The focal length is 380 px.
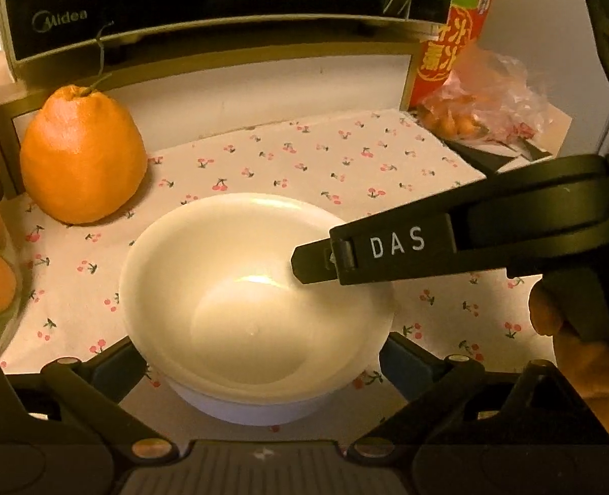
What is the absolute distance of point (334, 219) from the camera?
0.196 metres

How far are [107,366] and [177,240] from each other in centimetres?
8.0

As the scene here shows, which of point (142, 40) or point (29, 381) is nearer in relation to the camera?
point (29, 381)

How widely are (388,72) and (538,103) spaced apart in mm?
332

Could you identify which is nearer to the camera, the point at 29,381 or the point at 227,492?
the point at 227,492

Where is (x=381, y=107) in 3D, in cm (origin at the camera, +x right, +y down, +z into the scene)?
(10.9, -19.0, 48.6)

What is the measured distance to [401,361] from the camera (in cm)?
12.0

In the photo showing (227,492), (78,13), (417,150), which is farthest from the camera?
(417,150)

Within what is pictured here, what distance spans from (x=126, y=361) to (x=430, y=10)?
444 millimetres

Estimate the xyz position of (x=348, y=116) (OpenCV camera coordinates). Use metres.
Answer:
(0.054, -0.151, 0.418)

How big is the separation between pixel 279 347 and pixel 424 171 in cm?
25.7

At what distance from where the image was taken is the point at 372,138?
0.390m

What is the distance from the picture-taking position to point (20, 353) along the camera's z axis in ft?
0.539

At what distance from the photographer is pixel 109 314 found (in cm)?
19.8

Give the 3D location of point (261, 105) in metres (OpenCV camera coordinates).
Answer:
(-0.044, -0.151, 0.382)

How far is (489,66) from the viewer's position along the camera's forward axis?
563 mm

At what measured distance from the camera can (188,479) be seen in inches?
1.93

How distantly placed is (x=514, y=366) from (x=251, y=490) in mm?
219

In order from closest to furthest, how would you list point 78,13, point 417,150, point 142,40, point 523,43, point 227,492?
point 227,492, point 78,13, point 142,40, point 417,150, point 523,43

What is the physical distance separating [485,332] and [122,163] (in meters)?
0.268

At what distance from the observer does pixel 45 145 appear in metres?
0.196

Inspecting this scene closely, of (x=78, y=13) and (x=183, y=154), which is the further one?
(x=183, y=154)

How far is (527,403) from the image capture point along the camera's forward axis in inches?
2.73
